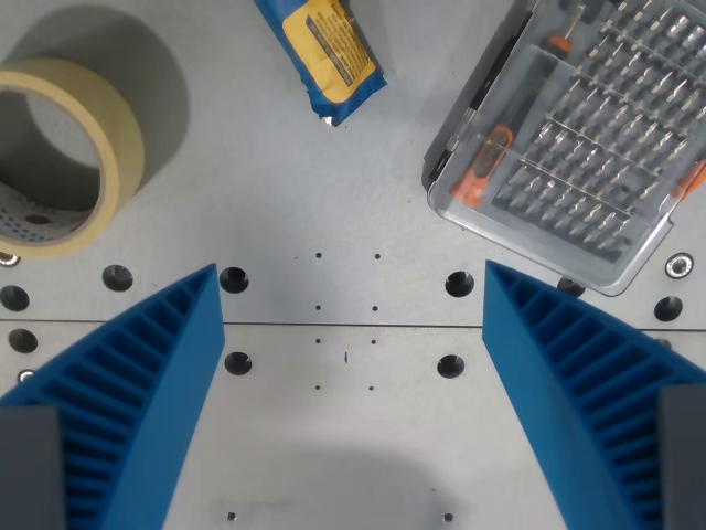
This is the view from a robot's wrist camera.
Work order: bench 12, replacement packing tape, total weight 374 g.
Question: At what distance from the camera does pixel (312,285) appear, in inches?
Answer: ~16.2 inches

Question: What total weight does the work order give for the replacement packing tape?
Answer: 374 g

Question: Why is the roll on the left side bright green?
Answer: It's pale yellow, not green.

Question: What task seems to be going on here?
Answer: The open gripper is over a bare part of the surface with nothing in its grasp, so no clear task can be seen yet.

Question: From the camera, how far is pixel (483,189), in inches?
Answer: ~14.5 inches

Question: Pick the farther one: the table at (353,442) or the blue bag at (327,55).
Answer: the table

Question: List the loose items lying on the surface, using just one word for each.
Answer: Roll, packet, case

